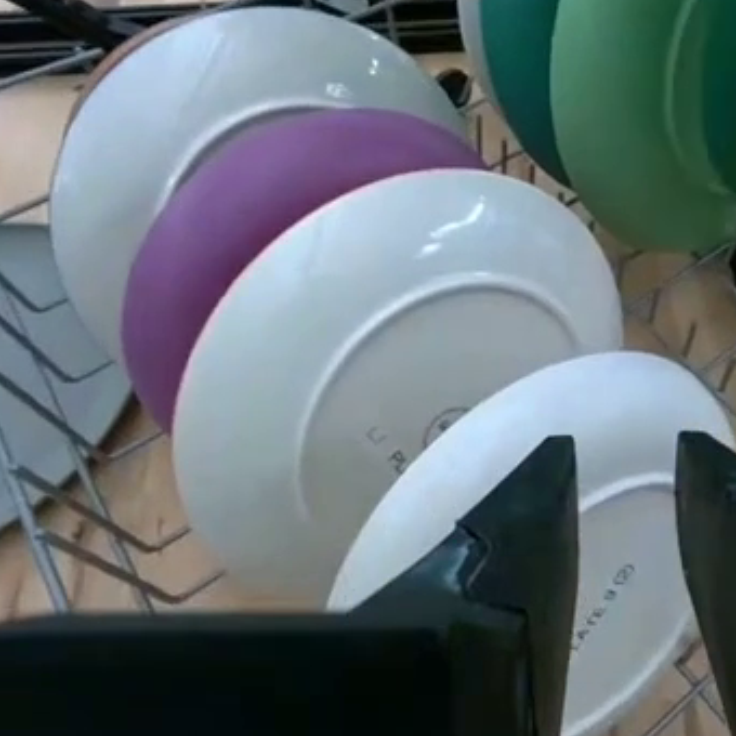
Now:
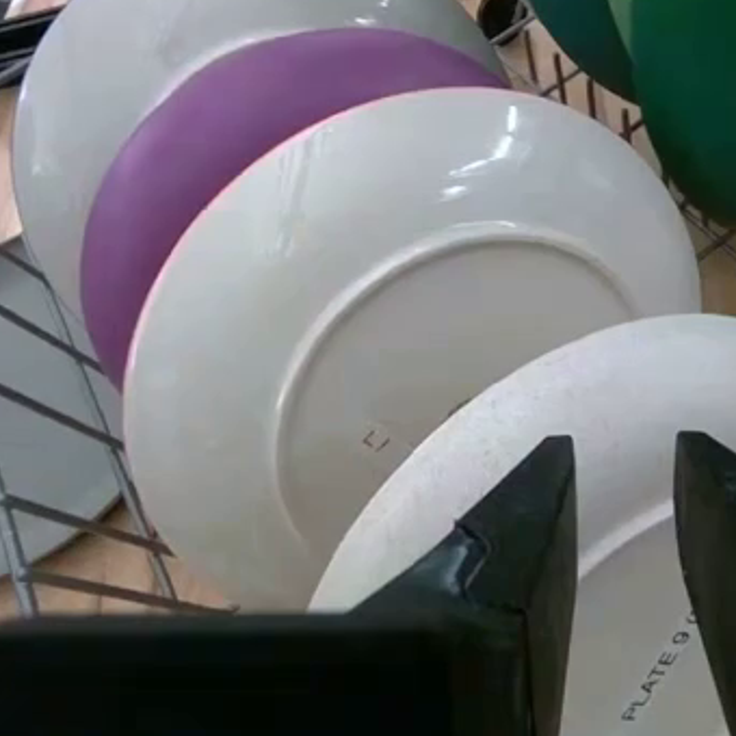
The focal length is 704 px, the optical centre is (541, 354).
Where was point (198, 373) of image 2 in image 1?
[249, 370]
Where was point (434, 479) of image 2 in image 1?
[458, 455]
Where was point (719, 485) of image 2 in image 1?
on the gripper
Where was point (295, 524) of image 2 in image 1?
[302, 504]
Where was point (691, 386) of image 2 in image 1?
[634, 404]
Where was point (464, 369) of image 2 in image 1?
[449, 386]
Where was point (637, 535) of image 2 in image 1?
[591, 509]
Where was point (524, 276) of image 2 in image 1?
[503, 317]
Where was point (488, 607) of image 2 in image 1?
on the gripper
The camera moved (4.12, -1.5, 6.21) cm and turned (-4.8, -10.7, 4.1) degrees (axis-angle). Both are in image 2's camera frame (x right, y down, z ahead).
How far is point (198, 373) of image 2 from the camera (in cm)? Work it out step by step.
Match in image 1: (249, 370)
Lens distortion: small
Corrected for the turn = (249, 370) rotated by (4.8, 10.7, -4.1) degrees = (393, 327)
Disparity in x = 393 - 198 = 195 px
Pixels from centre = 393 - 541 = -148 px
Depth = (focal length * move right - pixels from centre * move ahead) / disparity = (704 * 4.12 - (-148) * 6.21) / 195 = (2900.48 - (-919.08)) / 195 = 3819.56 / 195 = 19.6 cm
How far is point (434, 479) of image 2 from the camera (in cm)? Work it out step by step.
Match in image 1: (458, 455)
Lens distortion: small
Corrected for the turn = (458, 455) rotated by (4.8, 10.7, -4.1) degrees = (595, 396)
Disparity in x = 595 - 434 = 161 px
Pixels from centre = 595 - 541 = 54 px
Depth = (focal length * move right - pixels from centre * move ahead) / disparity = (704 * 4.12 - 54 * 6.21) / 161 = (2900.48 - 335.34) / 161 = 2565.14 / 161 = 15.9 cm
